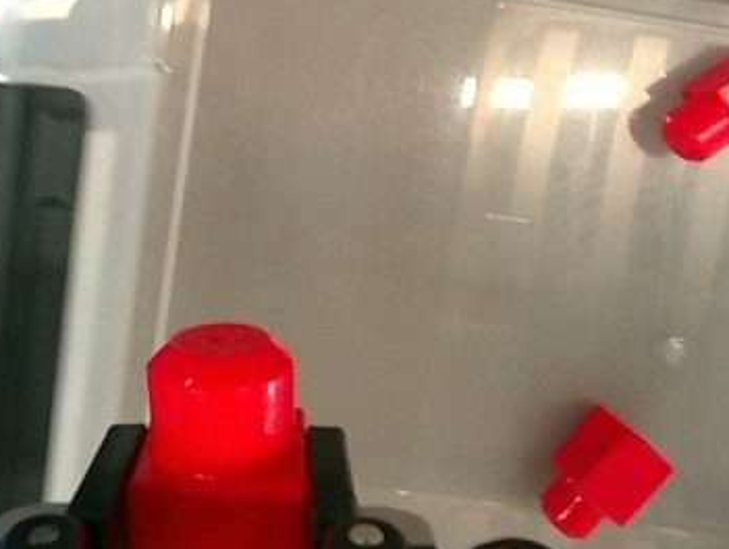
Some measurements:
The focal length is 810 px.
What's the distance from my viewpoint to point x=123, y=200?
Roughly 35.2 centimetres
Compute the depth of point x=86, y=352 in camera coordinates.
Roughly 22.6 centimetres
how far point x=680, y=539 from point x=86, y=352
Roughly 33.5 centimetres
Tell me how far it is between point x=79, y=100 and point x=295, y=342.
Roughly 20.8 centimetres
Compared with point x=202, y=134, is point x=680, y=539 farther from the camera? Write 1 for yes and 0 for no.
1
